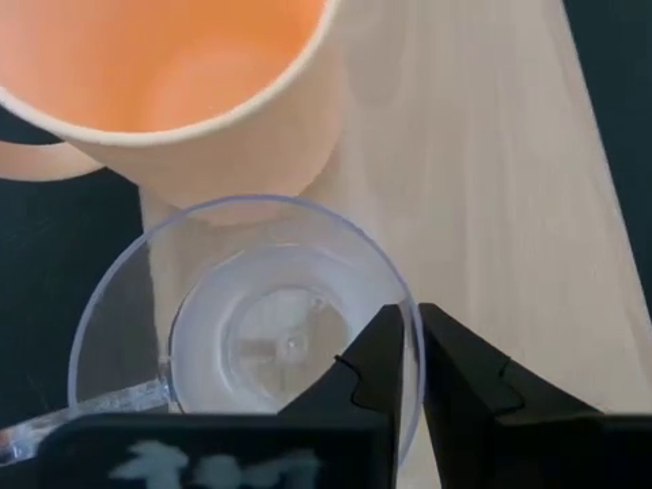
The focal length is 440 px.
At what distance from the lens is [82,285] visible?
22.5 centimetres

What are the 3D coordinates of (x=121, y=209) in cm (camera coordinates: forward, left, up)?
(23.0, 10.2, 1.7)

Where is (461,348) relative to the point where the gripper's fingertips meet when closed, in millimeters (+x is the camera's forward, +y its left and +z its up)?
(-31, -4, 0)

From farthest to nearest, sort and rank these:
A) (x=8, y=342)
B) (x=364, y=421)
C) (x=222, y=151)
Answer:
(x=8, y=342) > (x=222, y=151) > (x=364, y=421)

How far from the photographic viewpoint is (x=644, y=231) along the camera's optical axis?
21.8cm

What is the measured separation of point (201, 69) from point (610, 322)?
20.1 centimetres

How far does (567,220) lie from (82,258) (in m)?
0.230

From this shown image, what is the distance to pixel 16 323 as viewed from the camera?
22.4 centimetres

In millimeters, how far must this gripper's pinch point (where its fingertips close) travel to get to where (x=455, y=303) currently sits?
77

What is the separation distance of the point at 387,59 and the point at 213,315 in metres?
0.134

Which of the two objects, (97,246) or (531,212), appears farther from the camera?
(97,246)

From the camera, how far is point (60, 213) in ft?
0.762

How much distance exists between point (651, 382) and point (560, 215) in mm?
79

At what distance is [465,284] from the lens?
0.585 feet

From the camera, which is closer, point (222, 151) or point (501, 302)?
point (222, 151)

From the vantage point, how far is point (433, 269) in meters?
0.179

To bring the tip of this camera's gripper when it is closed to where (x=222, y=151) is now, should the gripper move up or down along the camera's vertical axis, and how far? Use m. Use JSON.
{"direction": "up", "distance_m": 0.041}

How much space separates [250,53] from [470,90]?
9.7cm

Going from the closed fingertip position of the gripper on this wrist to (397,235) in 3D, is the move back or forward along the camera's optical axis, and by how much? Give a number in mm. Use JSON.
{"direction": "forward", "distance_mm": 75}

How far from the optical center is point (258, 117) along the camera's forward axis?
101 millimetres

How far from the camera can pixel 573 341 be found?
0.567 ft

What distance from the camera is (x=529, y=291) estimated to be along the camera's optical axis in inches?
6.97

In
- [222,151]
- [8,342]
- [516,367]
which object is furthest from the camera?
[8,342]

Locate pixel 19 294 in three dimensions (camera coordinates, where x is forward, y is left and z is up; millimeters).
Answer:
(226, 148, -24)

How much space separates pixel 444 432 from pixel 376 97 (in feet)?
0.498

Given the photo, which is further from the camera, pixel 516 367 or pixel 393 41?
pixel 393 41

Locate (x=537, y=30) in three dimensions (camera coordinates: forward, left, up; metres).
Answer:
(0.197, -0.099, 0.101)
